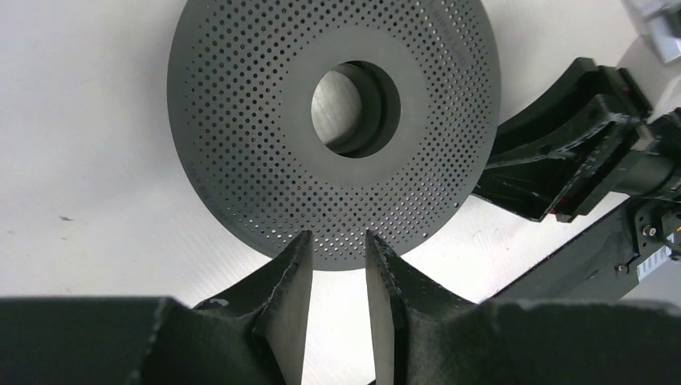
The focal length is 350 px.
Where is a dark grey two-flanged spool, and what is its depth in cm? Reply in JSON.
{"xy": [256, 51], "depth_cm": 17.1}
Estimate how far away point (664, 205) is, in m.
0.404
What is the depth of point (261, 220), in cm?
19.2
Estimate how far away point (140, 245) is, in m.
0.238
